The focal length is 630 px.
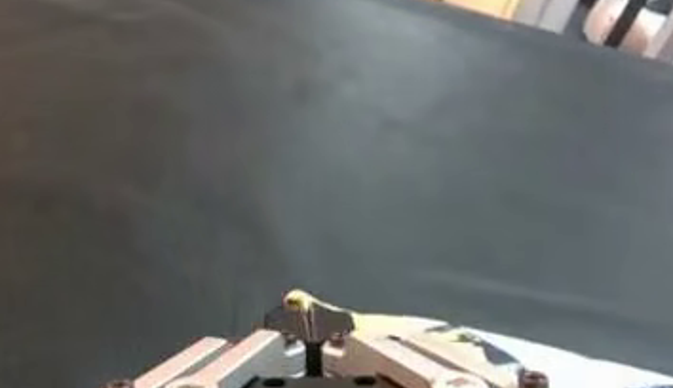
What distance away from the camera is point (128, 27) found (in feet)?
1.16

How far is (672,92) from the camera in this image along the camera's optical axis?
516mm

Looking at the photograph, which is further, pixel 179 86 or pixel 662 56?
pixel 662 56

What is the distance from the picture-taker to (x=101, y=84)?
0.995 feet

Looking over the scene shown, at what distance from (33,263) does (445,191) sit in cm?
19.7

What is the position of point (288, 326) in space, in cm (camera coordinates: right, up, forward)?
(-1.7, -4.5, 21.4)

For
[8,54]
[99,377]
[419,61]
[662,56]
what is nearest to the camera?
[99,377]

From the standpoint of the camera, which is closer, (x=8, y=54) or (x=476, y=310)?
(x=476, y=310)

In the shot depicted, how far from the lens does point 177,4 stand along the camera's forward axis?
1.278 ft

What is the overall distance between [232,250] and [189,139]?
2.80 inches

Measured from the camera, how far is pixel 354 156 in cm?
32.1

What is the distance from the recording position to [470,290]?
0.895 ft

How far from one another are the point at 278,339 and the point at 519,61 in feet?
1.14

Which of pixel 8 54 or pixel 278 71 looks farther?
pixel 278 71

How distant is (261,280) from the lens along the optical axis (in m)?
0.24

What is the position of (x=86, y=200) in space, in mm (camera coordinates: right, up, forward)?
(-100, -3, 242)

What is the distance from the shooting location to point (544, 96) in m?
0.44

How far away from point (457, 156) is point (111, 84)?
0.19m

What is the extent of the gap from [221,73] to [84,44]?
7.5cm

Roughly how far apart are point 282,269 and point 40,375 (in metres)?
0.10

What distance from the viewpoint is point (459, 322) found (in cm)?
25.6

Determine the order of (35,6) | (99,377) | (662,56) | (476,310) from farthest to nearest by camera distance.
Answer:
1. (662,56)
2. (35,6)
3. (476,310)
4. (99,377)

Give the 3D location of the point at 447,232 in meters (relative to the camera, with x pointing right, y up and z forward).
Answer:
(0.051, -0.018, 0.298)
